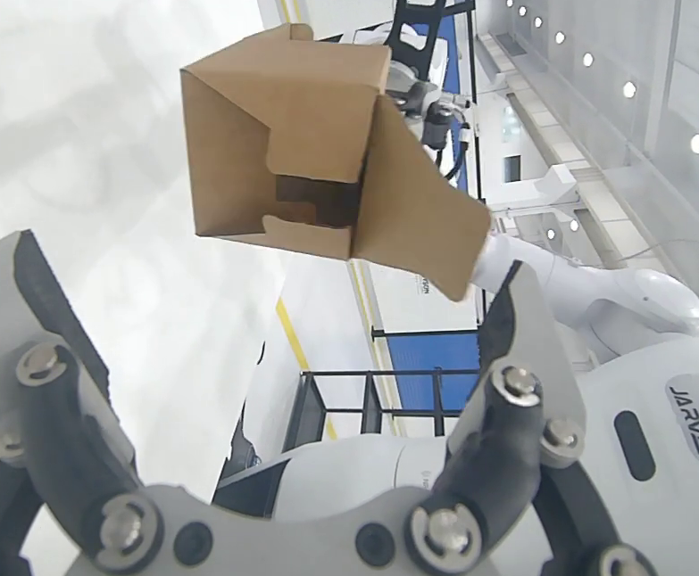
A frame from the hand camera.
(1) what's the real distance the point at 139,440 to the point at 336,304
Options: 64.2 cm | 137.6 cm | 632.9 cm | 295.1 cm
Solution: 295.1 cm
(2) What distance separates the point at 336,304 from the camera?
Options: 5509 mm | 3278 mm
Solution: 3278 mm
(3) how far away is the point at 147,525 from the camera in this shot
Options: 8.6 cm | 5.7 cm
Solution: 5.7 cm
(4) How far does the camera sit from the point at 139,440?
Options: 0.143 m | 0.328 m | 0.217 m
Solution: 0.328 m
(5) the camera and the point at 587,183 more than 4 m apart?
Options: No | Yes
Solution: Yes
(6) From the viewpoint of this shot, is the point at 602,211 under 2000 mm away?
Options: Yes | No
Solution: No
